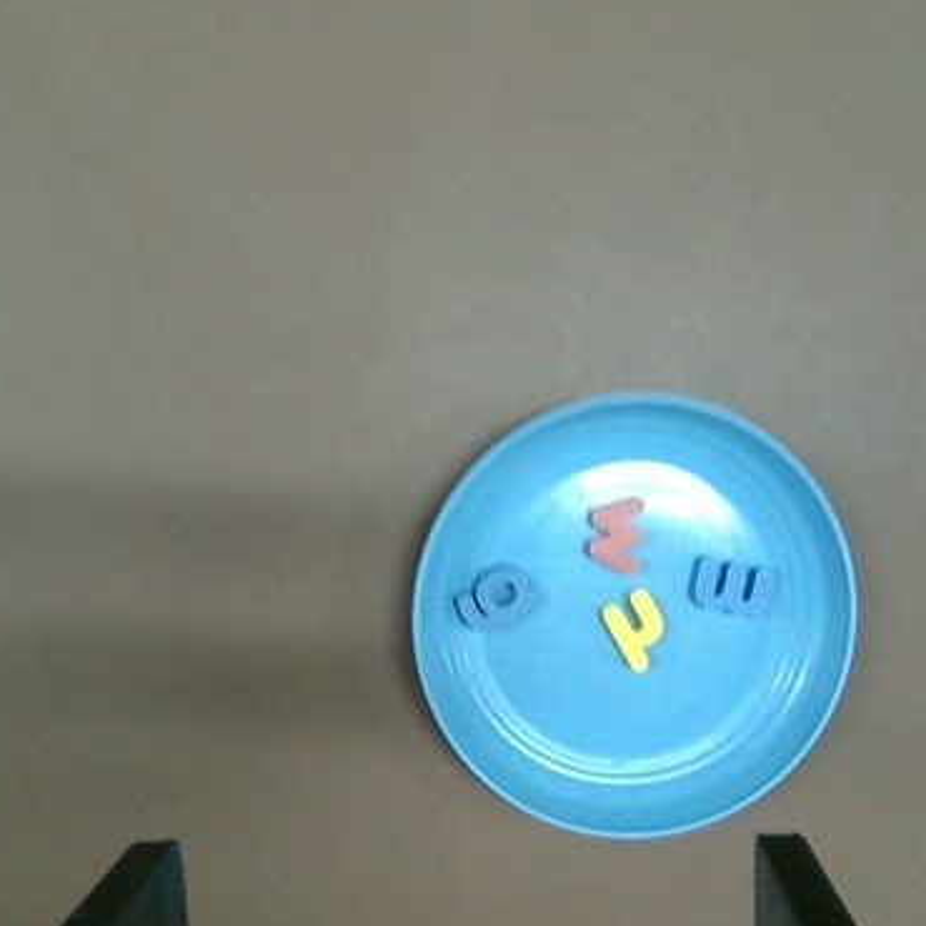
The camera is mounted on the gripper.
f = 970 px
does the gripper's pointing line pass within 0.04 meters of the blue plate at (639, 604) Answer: No.
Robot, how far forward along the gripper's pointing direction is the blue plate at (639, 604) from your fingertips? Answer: 10.9 inches.
